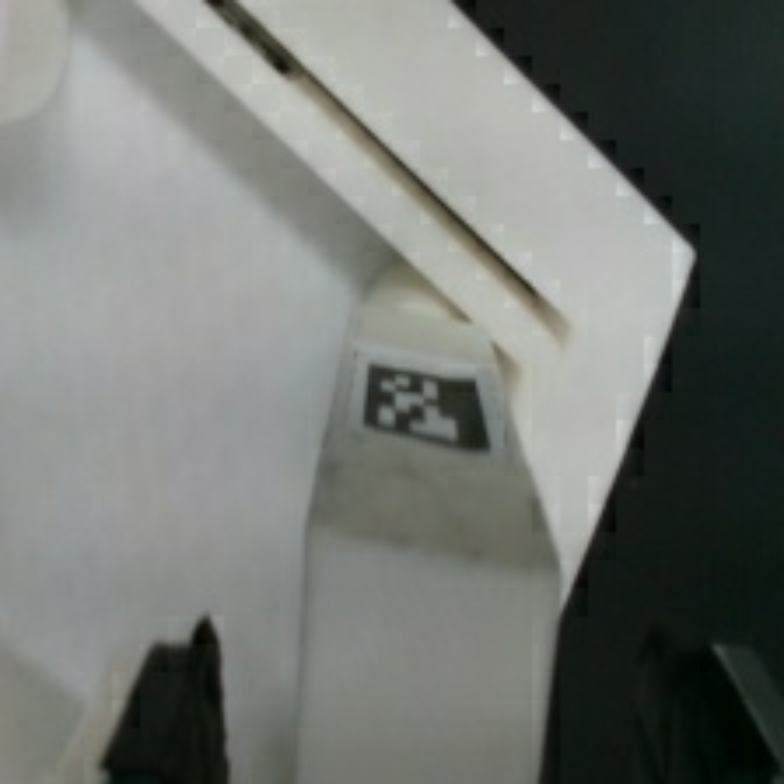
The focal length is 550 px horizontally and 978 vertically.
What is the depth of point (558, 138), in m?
0.115
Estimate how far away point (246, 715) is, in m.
0.172
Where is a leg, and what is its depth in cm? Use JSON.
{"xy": [428, 526], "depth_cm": 6.6}
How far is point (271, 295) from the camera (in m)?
0.149
